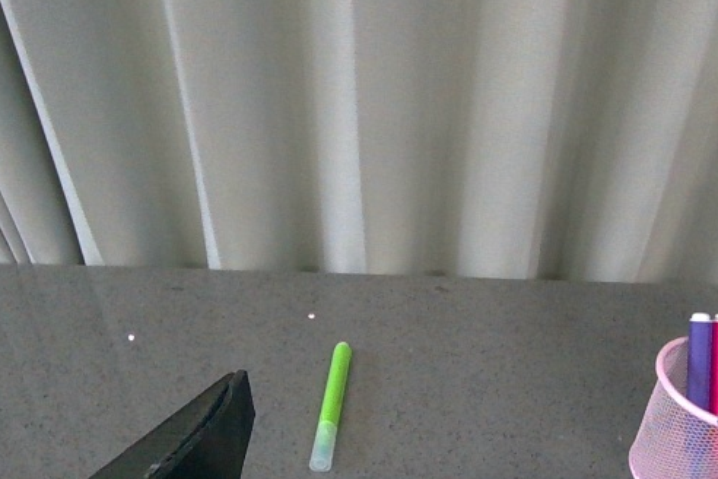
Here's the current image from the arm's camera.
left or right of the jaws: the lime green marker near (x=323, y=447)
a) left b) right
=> a
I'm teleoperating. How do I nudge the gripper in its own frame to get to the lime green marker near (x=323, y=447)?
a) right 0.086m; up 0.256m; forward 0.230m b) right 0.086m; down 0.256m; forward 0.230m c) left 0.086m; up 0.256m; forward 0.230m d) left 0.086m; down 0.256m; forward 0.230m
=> d
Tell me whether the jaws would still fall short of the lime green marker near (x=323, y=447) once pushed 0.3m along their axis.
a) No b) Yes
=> a
